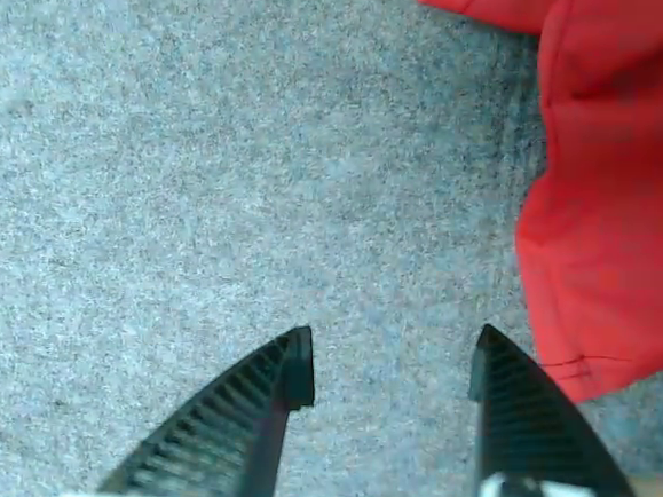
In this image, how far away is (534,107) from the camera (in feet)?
0.71

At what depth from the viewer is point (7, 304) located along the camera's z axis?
0.921 feet

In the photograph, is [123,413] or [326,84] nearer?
[326,84]

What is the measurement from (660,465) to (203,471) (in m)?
0.24

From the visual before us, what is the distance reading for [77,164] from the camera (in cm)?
25.8

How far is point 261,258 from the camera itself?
252 millimetres

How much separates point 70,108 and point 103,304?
98 mm

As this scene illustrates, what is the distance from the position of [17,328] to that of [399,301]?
205 mm

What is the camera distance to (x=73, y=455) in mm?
294

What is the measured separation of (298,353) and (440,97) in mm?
145

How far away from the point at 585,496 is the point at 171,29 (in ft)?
0.78

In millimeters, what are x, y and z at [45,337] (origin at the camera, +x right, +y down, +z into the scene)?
(-153, 48, 281)

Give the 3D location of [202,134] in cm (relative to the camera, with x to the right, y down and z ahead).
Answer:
(-6.0, -5.3, 24.4)

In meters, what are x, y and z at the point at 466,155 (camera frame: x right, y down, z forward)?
(0.059, -0.041, 0.225)

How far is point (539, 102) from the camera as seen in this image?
0.21m

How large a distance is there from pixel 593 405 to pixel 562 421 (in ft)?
0.55

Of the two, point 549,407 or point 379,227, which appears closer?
point 549,407

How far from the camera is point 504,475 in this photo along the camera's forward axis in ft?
0.26

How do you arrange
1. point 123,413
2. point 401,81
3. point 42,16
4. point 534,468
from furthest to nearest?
point 123,413
point 42,16
point 401,81
point 534,468

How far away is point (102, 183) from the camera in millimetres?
258

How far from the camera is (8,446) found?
0.30m

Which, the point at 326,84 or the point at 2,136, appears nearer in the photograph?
the point at 326,84

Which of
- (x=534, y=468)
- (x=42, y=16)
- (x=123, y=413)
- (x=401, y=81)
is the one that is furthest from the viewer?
(x=123, y=413)
